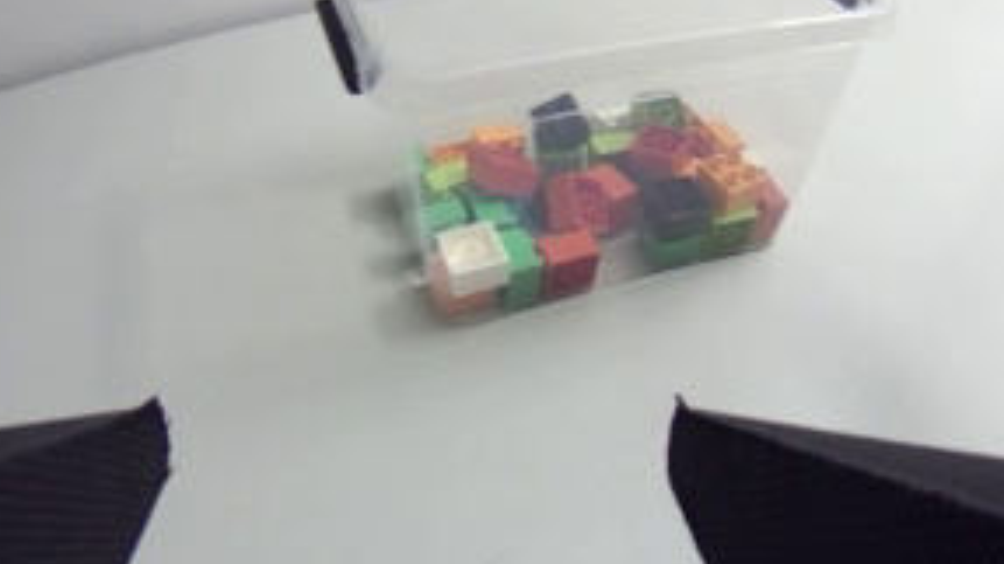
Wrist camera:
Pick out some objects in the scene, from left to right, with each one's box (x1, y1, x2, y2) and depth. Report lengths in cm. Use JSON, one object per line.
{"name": "colorful toy building block", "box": [434, 224, 511, 298], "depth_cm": 41.2}
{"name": "colorful toy building block", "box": [469, 147, 542, 200], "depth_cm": 36.6}
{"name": "colorful toy building block", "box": [500, 228, 546, 312], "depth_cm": 43.6}
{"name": "colorful toy building block", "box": [535, 231, 598, 298], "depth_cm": 42.6}
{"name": "colorful toy building block", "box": [623, 126, 689, 182], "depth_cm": 38.4}
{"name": "colorful toy building block", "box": [640, 175, 714, 242], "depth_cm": 42.1}
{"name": "colorful toy building block", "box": [689, 154, 766, 217], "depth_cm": 41.7}
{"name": "colorful toy building block", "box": [703, 207, 759, 256], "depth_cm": 44.8}

